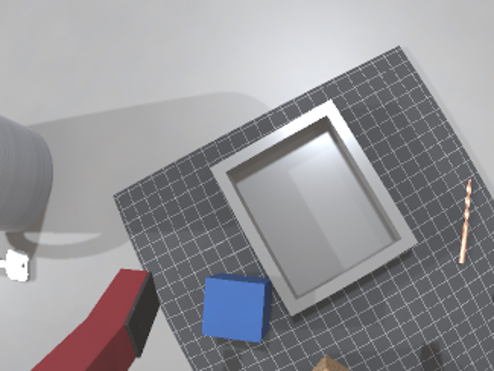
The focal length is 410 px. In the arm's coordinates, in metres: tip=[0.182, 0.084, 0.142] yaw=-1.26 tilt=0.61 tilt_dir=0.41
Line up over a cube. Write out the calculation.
Cube: pixel (237, 307)
Where the gripper would land if it went straight down: (328, 266)
Gap right in the image ≈ -0.048 m
Gap up in the image ≈ -0.021 m
Image right, in the arm's axes = (cos(yaw), sin(yaw)) = (cos(-1.26), sin(-1.26)) = (0.306, -0.952)
Image up, in the arm's axes = (-sin(yaw), cos(yaw)) = (0.952, 0.306)
Move = gap right * image right + gap up * image up = -0.048 * (0.306, -0.952) + (-0.021) * (0.952, 0.306) = (-0.035, 0.039) m
Target = tip + move = (0.182, 0.084) + (-0.035, 0.039) = (0.147, 0.123) m
Distance to move = sqrt((-0.035)^2 + 0.039^2) = 0.052 m
Lined up before the move (within 0.02 m)? 0.052 >= 0.02, so no
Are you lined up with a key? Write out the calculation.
Key: pixel (12, 263)
Where the gripper would land if it went straight down: (328, 266)
Gap right in the image ≈ -0.233 m
Gap up in the image ≈ -0.016 m
Image right, in the arm's axes = (cos(yaw), sin(yaw)) = (cos(-1.26), sin(-1.26)) = (0.306, -0.952)
Image up, in the arm's axes = (-sin(yaw), cos(yaw)) = (0.952, 0.306)
Move = gap right * image right + gap up * image up = -0.233 * (0.306, -0.952) + (-0.016) * (0.952, 0.306) = (-0.087, 0.217) m
Target = tip + move = (0.182, 0.084) + (-0.087, 0.217) = (0.095, 0.301) m
Distance to move = sqrt((-0.087)^2 + 0.217^2) = 0.234 m
Lined up (within 0.02 m)? 0.234 >= 0.02, so no
